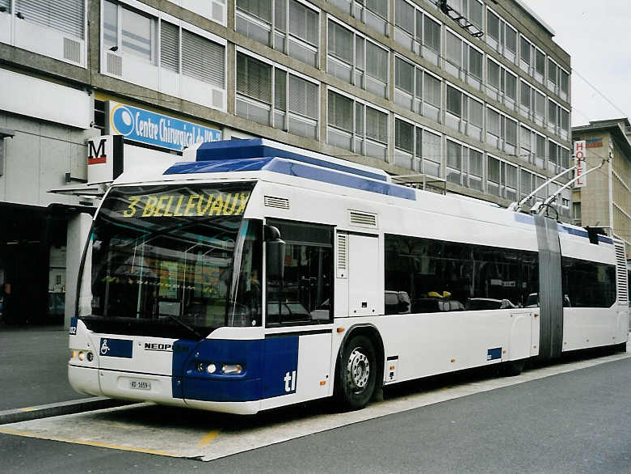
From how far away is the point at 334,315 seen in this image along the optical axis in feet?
30.9

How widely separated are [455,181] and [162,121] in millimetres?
20841

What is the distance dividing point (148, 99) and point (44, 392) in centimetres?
1310

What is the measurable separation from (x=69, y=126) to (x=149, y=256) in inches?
509

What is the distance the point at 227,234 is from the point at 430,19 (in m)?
32.6

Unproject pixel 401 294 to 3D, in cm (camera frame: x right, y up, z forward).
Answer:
(123, -82, 1102)

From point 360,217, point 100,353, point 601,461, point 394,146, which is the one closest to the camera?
point 601,461

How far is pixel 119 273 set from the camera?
28.0 feet

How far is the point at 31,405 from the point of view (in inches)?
369

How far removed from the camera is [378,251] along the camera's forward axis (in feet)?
34.5

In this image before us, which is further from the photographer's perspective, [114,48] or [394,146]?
[394,146]

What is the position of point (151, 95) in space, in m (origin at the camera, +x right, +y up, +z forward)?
(-4.68, 4.02, 22.06)

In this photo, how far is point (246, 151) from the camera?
9.45 m

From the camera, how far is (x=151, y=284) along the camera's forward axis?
8272mm

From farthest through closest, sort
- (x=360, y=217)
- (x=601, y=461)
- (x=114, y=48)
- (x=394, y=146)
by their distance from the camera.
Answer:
(x=394, y=146) → (x=114, y=48) → (x=360, y=217) → (x=601, y=461)

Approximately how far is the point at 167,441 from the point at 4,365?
21.2ft

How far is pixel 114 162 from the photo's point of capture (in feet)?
65.7

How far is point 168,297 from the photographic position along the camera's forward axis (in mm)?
8171

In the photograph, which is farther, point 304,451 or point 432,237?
point 432,237

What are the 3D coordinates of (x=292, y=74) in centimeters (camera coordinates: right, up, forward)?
(-84, 582, 2781)

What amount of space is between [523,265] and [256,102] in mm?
13466

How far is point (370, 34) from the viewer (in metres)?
32.7

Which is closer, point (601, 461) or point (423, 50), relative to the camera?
point (601, 461)
